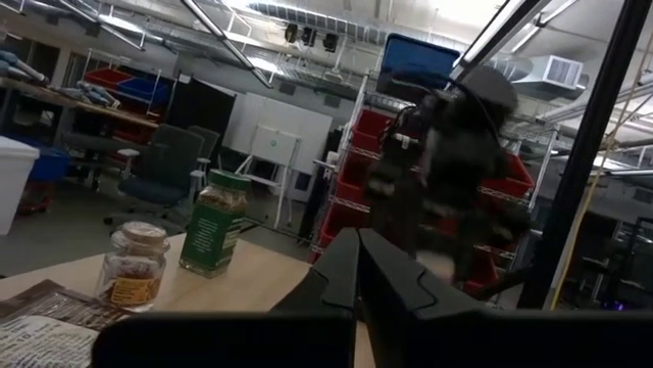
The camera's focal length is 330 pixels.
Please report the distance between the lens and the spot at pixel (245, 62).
The distance between the lens and the spot at pixel (245, 62) is 4.9 meters.
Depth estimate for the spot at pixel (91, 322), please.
From the viewpoint of this photo, the spot at pixel (91, 322) is 0.2 meters away.
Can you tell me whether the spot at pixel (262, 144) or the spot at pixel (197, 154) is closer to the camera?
Weighing the spot at pixel (262, 144) against the spot at pixel (197, 154) for camera distance, the nearer is the spot at pixel (197, 154).
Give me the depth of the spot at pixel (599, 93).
From the viewpoint of this photo, the spot at pixel (599, 93) is 0.6 meters away.
